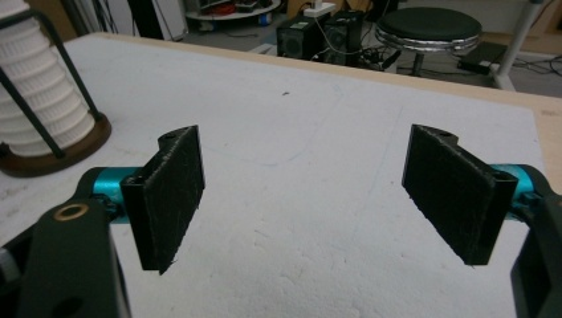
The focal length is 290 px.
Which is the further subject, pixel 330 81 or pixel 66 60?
pixel 330 81

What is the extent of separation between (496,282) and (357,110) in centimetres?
20.6

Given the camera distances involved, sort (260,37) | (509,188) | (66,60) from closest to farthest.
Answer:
(509,188)
(66,60)
(260,37)

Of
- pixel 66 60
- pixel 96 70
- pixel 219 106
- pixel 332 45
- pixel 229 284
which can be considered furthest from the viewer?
pixel 332 45

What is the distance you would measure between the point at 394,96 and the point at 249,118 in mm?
176

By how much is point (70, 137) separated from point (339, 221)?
10.66 inches

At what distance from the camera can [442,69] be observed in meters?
1.823

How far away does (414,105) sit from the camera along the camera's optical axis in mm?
330

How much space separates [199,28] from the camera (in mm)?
2893

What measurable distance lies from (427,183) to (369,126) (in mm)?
213

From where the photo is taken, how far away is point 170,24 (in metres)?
2.279

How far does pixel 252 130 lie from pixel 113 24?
47.62 inches

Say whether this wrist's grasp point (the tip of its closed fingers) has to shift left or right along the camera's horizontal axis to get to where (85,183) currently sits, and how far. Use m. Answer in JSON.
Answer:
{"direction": "left", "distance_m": 0.063}

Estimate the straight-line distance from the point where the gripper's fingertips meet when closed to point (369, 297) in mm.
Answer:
105

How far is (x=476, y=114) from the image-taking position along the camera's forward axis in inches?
12.15

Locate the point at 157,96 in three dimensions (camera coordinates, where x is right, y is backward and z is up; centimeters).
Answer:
(-16.6, -38.5, 8.4)

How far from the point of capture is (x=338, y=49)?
1.668m

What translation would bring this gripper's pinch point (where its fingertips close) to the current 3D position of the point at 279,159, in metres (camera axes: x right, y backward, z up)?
(-0.011, -0.157, 0.006)

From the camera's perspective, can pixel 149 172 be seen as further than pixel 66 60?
No

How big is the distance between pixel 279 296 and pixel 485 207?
136mm

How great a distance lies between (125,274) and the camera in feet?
0.622

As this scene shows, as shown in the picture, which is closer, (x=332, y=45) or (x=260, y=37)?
(x=332, y=45)

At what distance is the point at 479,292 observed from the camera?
0.555 ft

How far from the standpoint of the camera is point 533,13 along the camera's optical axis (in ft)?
4.426

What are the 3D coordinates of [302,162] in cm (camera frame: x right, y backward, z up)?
(2.0, -26.5, -0.3)

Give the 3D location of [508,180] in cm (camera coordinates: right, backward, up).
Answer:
(5.4, -6.8, -0.5)

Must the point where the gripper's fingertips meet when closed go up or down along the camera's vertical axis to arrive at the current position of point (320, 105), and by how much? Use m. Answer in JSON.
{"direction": "up", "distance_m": 0.069}
